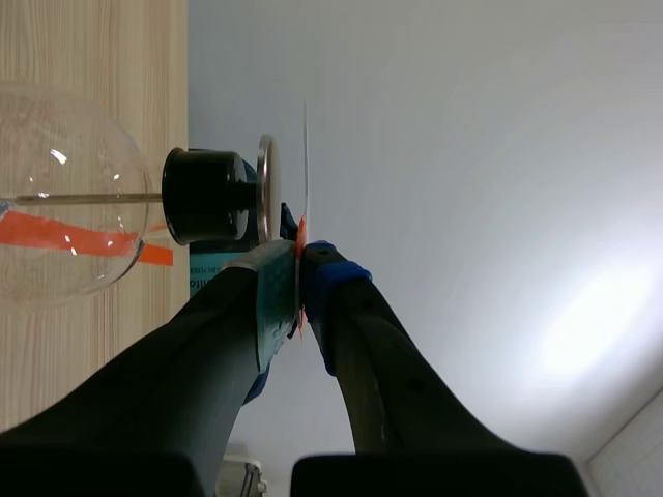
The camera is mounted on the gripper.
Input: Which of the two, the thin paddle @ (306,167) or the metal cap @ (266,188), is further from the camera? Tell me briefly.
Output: It's the thin paddle.
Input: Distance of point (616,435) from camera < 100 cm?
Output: nope
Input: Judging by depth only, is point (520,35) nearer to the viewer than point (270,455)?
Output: yep
